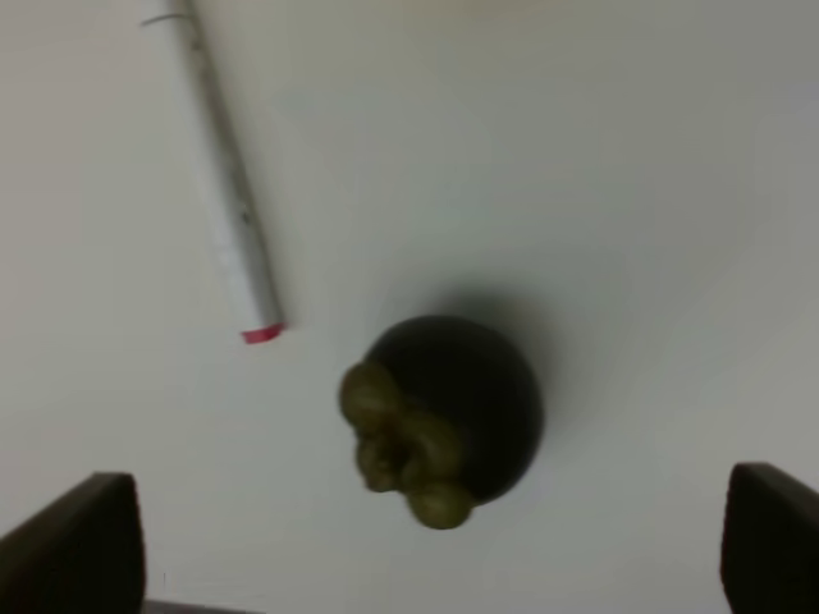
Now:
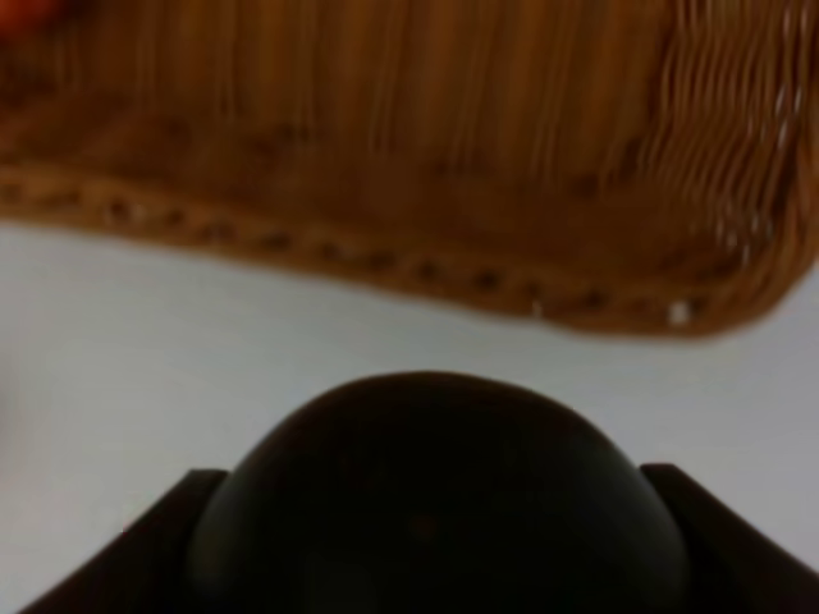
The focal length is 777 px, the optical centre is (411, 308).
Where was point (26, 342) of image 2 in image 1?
out of view
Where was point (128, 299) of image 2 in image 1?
out of view
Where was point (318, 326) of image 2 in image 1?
out of view
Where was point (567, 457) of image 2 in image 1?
on the gripper
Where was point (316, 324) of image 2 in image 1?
out of view
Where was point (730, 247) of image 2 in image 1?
out of view
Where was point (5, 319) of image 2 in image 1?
out of view
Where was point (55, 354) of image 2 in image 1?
out of view
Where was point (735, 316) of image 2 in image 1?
out of view
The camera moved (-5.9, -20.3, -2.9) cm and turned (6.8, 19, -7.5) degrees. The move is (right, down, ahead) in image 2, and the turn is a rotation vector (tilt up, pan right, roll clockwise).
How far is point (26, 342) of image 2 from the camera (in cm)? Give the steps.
Match in image 1: out of view, so can't triangulate
Estimated depth ≈ 26.4 cm
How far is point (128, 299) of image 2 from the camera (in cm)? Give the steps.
Match in image 1: out of view, so can't triangulate
Estimated depth ≈ 26.5 cm
